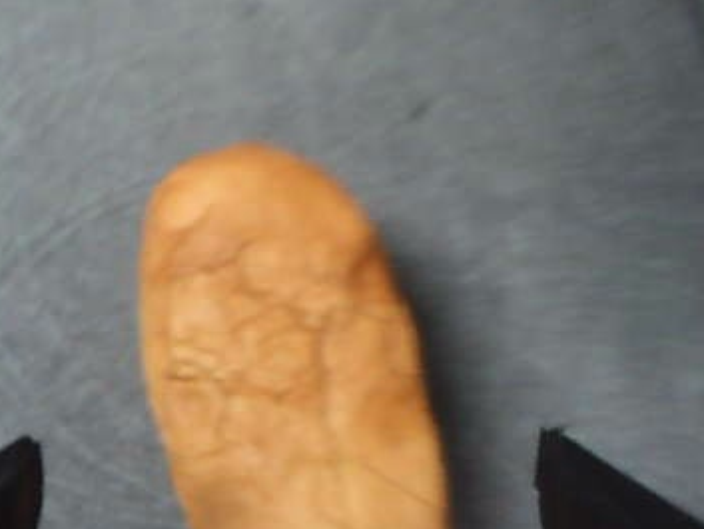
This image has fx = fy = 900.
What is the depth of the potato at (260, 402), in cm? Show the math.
Physical size ≈ 4.8 cm
Edges: (160, 433), (421, 355)
Size in pixels = √((421 − 160)² + (433 − 355)²) = 272 px
Distance from the camera = focal length × physical size / size in pixels = 900 × 4.8 / 272 = 15.9 cm
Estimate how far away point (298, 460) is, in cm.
15.2
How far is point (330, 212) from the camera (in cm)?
16.4
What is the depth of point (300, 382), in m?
0.155
